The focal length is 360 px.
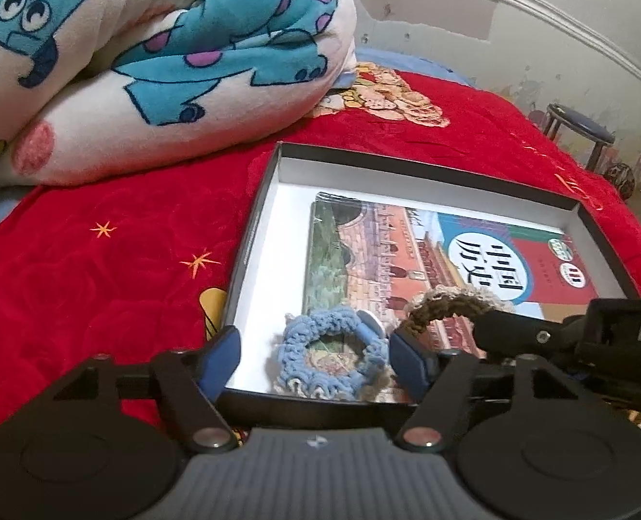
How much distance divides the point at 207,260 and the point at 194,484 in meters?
0.201

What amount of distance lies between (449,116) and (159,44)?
0.425m

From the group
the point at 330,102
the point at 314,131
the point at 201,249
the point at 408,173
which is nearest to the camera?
the point at 201,249

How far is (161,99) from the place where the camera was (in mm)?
272

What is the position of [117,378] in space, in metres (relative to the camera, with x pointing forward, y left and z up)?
(0.080, 0.053, -0.032)

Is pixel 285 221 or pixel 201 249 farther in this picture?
pixel 285 221

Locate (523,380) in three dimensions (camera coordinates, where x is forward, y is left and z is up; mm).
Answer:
(77, -51, -31)

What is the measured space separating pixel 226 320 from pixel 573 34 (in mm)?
1785

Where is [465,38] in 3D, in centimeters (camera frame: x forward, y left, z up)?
(104.4, -52.7, 79.2)

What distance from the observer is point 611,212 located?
38.5 centimetres

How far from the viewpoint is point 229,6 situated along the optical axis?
0.879 ft

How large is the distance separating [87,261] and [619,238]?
0.513 m

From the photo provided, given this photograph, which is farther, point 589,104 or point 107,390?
point 589,104

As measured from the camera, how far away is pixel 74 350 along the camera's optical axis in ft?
0.533

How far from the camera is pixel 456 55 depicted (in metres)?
1.084

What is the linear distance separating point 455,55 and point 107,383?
137.9cm

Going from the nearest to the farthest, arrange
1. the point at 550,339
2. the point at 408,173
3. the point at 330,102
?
the point at 550,339
the point at 408,173
the point at 330,102

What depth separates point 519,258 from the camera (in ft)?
0.908

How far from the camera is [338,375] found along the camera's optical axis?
18.1 centimetres

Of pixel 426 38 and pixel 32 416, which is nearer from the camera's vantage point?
pixel 32 416

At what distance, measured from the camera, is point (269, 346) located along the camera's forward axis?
194 mm

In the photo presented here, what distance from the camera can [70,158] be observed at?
0.253m

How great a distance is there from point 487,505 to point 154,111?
331 mm
